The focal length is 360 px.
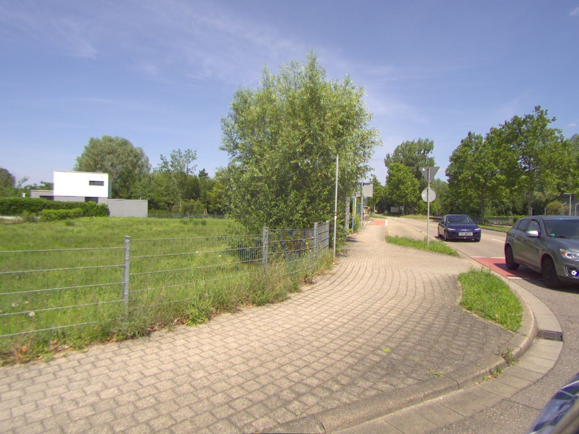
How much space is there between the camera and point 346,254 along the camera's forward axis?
1158cm

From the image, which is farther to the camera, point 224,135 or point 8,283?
point 224,135

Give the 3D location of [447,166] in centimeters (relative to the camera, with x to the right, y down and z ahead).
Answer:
(2214, -675, 5073)

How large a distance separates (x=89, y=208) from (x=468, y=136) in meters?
55.9

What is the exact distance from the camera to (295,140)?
1081cm

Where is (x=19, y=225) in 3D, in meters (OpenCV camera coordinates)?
(-23.86, 0.73, 31.18)

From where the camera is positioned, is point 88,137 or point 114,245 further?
point 88,137

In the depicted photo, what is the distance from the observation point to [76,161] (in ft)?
239

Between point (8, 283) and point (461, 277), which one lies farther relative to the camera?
point (8, 283)

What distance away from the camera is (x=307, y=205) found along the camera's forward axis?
11010 millimetres

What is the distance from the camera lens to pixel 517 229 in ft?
34.9

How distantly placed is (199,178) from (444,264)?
72.7 m

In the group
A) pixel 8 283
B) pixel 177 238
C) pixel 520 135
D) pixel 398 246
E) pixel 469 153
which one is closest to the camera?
pixel 8 283

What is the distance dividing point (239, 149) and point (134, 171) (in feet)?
228

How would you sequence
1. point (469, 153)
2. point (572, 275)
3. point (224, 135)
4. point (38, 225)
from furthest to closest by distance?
point (469, 153) > point (38, 225) > point (224, 135) > point (572, 275)

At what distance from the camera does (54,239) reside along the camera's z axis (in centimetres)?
2188

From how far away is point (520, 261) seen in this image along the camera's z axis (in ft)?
33.8

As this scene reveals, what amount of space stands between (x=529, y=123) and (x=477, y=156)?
12.5m

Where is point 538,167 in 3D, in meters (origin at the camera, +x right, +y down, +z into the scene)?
(24.97, -4.73, 36.59)

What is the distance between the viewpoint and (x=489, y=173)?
51.2 meters

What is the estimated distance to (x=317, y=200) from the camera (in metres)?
12.3

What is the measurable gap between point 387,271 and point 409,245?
24.7 feet

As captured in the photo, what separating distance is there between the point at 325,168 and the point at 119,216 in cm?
5148
